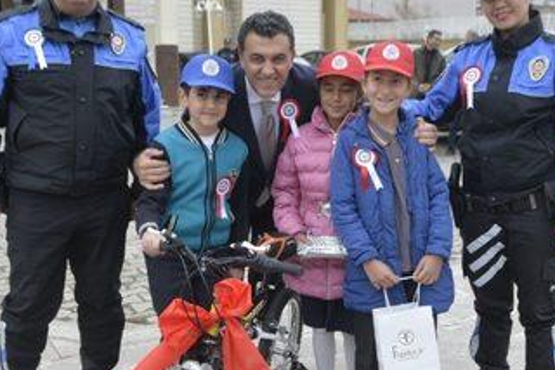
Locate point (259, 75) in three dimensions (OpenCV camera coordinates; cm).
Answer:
(-7, -45, 342)

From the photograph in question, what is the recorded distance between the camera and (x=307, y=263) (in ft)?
11.6

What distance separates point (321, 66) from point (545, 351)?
153 centimetres

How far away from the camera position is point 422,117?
3.61 metres

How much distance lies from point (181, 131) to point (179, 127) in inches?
0.7

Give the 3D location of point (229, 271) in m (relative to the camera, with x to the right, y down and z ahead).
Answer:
(-0.18, 0.34, 3.18)

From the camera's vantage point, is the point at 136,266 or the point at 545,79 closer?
the point at 545,79

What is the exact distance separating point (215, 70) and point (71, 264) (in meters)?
1.18

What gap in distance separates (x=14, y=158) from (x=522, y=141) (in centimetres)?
209

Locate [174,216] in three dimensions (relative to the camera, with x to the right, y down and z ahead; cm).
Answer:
(-41, 13, 329)

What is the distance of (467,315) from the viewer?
520 centimetres

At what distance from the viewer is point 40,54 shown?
3348 mm

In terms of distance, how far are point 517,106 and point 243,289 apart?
53.9 inches

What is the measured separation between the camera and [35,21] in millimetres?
3404

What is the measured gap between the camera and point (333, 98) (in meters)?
3.44

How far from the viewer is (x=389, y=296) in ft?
10.9

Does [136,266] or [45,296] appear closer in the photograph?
[45,296]

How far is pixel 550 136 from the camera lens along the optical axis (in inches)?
134

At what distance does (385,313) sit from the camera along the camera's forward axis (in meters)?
3.17

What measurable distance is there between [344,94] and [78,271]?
1413 mm
